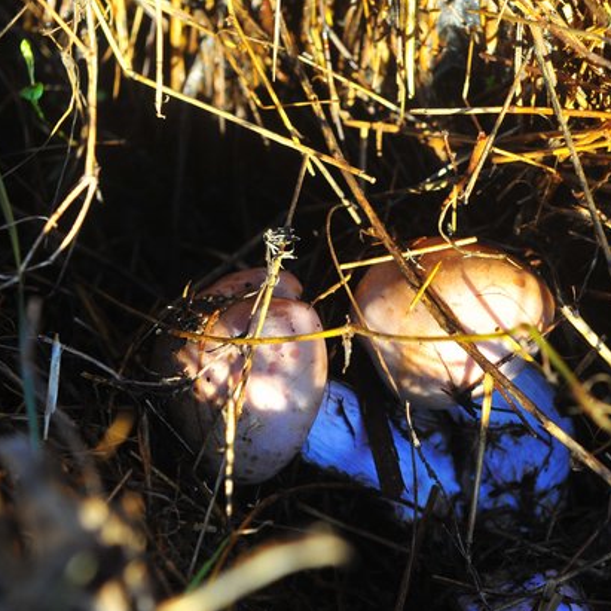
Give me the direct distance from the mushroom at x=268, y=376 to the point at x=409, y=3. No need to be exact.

~162 mm

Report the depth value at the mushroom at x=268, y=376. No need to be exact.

Somewhere near 405 mm.

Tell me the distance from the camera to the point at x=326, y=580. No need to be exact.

I'd say 418 mm.

